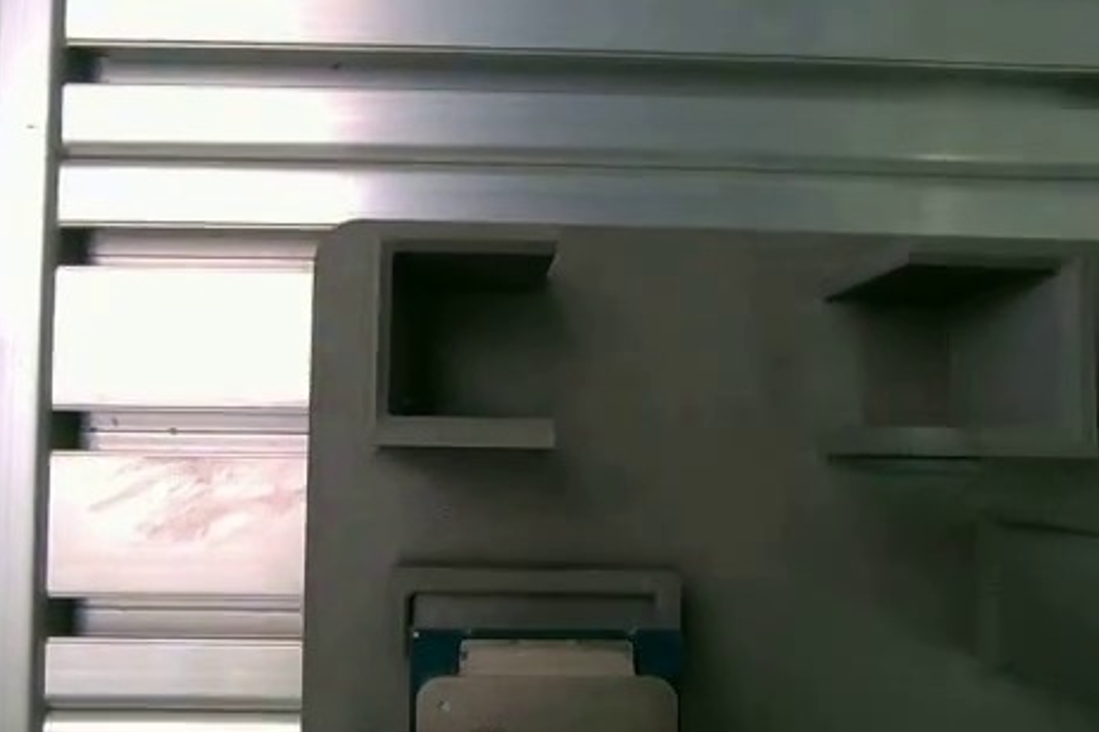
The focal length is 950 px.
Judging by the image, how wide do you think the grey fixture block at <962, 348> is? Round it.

approximately 4cm

